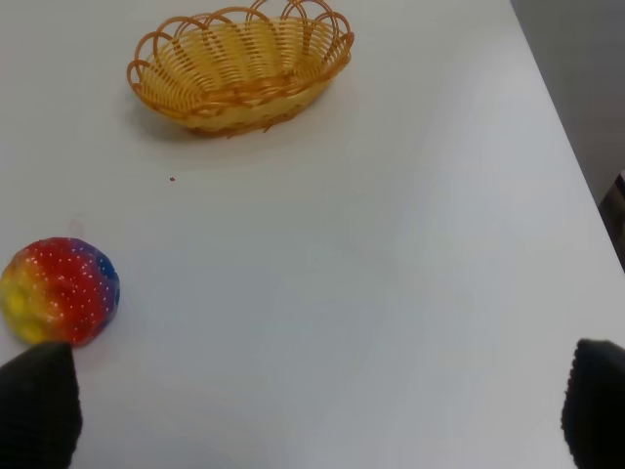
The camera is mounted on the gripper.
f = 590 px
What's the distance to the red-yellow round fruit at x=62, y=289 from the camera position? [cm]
33.6 cm
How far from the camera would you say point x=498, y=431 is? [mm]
331 mm
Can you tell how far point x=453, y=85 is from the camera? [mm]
509 mm
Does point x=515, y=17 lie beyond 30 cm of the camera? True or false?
true
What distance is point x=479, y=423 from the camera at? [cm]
33.4 cm
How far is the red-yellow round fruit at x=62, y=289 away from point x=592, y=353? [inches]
11.6 in
